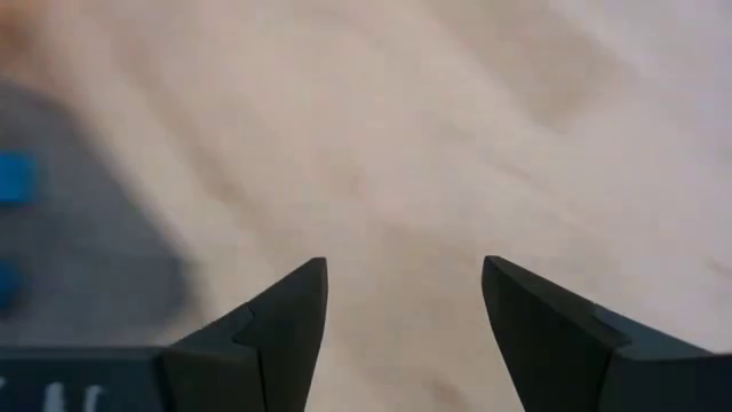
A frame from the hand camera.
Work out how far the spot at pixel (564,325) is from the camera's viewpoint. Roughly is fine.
Along the camera's viewing axis, the spot at pixel (564,325) is 7 cm out.
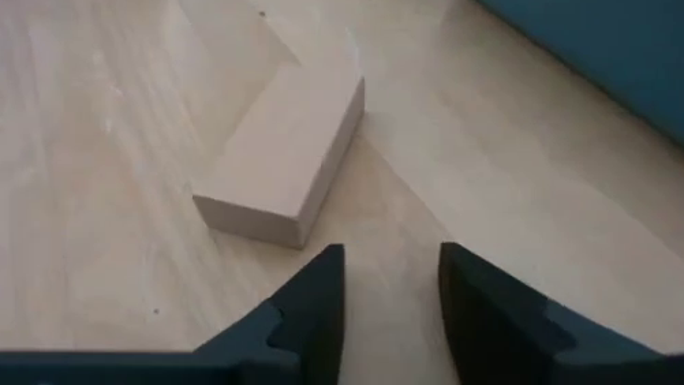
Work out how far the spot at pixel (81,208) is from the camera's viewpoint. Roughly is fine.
Along the camera's viewing axis, the spot at pixel (81,208) is 13 cm out.
